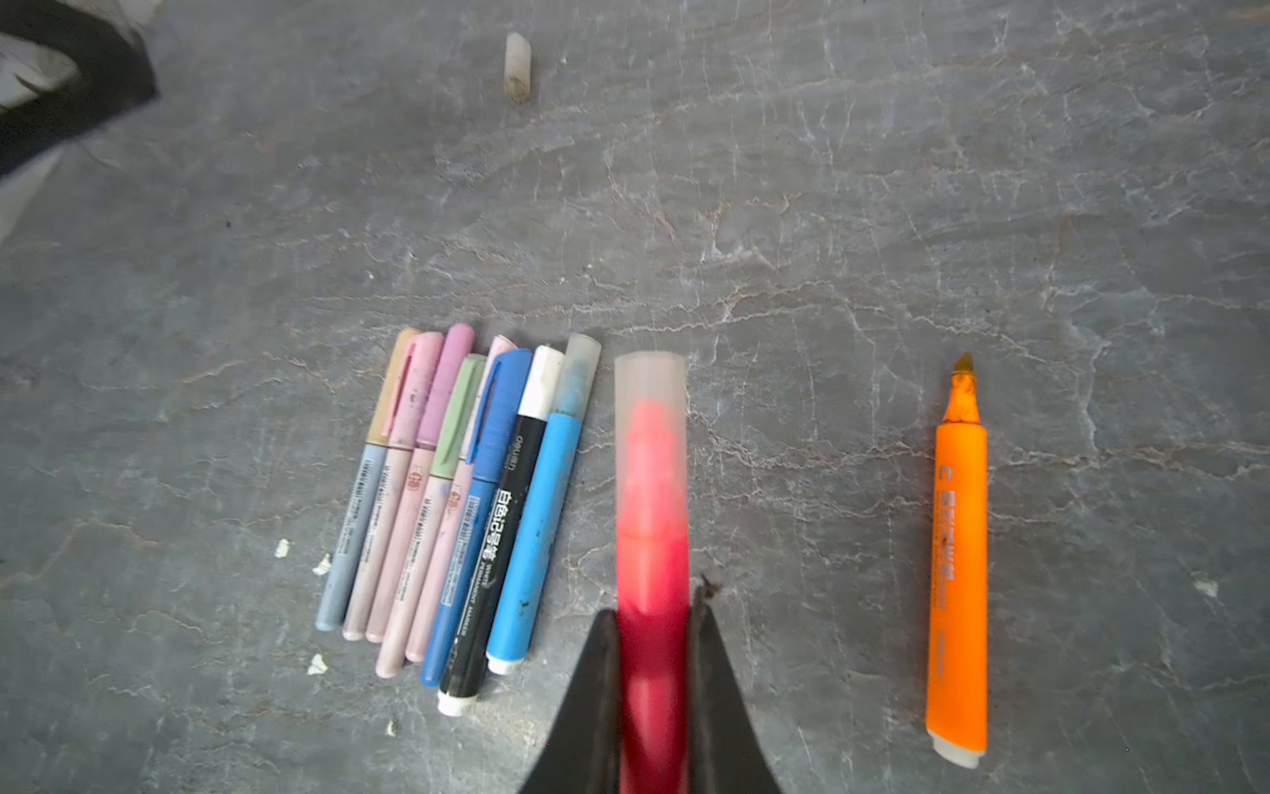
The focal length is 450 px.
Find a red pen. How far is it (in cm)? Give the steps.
Position in the image: (667, 682)
Edges: (617, 573), (689, 572)
Apparent size = sqrt((689 - 617)^2 + (573 - 572)^2) = 72 px
Physical size: about 1.4 cm
Distance = focal length * physical size / apparent size = 450 * 1.4 / 72 = 8.8 cm
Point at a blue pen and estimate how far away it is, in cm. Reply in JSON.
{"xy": [531, 552], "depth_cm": 18.5}
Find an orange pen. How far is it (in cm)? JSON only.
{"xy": [959, 544], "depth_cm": 14.7}
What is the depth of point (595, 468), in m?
0.202
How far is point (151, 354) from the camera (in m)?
0.305
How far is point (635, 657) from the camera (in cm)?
8.2
